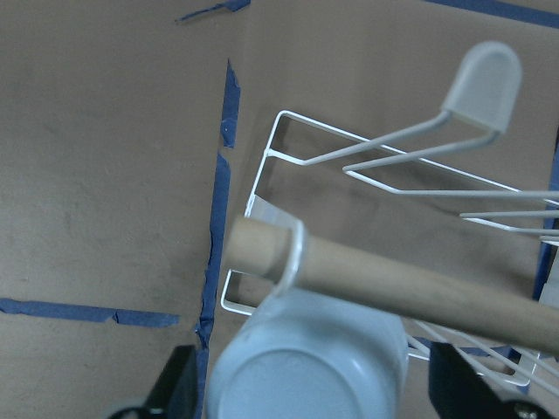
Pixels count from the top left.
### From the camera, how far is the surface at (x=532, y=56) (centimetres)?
Roughly 27.8 cm from the viewpoint.

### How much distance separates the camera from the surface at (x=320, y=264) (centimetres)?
I'd estimate 9.6 cm.

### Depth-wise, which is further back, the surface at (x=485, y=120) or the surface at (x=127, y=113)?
The surface at (x=127, y=113), I'd say.

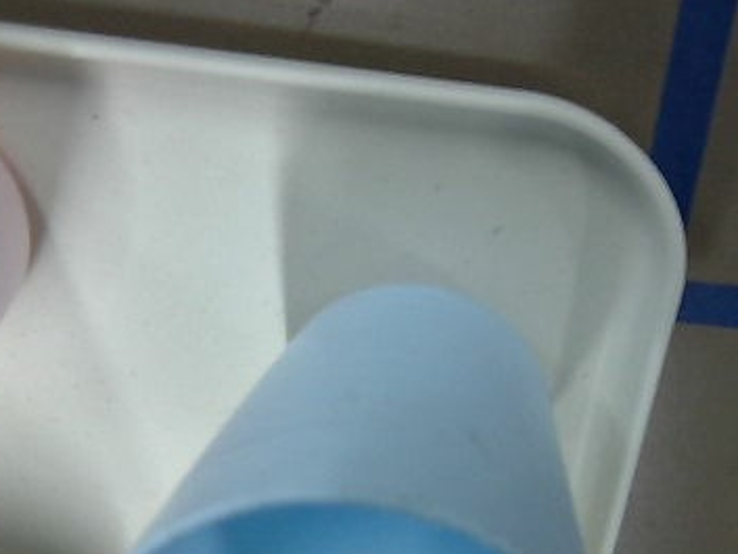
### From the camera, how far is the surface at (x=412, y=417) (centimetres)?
Roughly 14.2 cm from the viewpoint.

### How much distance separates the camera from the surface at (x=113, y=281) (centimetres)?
I'd estimate 21.3 cm.

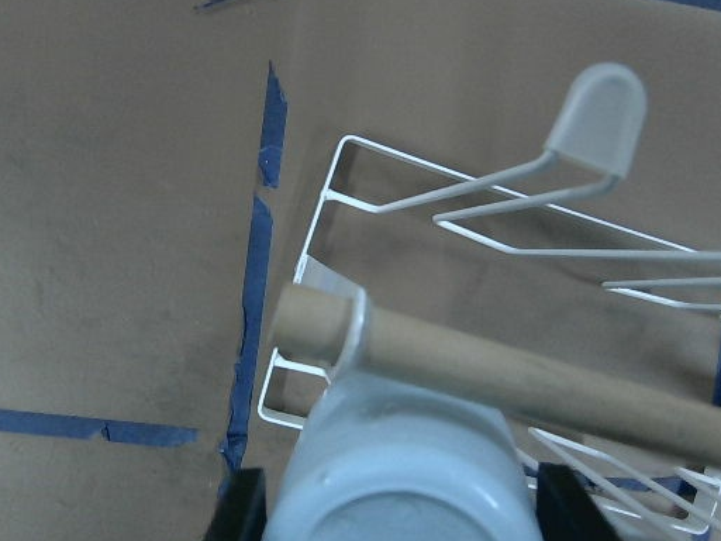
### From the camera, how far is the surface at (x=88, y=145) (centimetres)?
Roughly 28.2 cm from the viewpoint.

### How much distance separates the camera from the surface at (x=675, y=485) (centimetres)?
I'd estimate 32.5 cm.

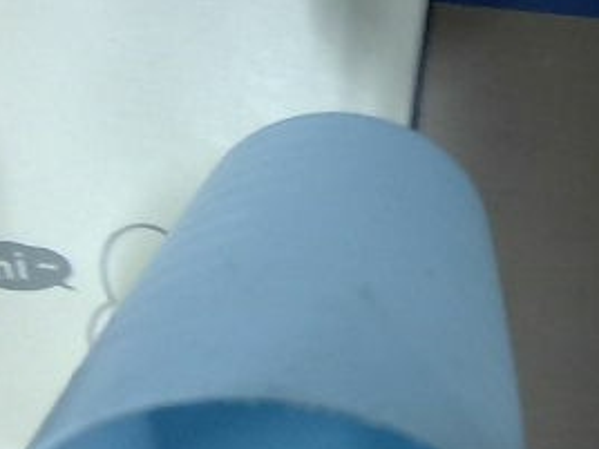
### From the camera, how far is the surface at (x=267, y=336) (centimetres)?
Roughly 13.2 cm from the viewpoint.

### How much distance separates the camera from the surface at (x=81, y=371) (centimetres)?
I'd estimate 14.5 cm.

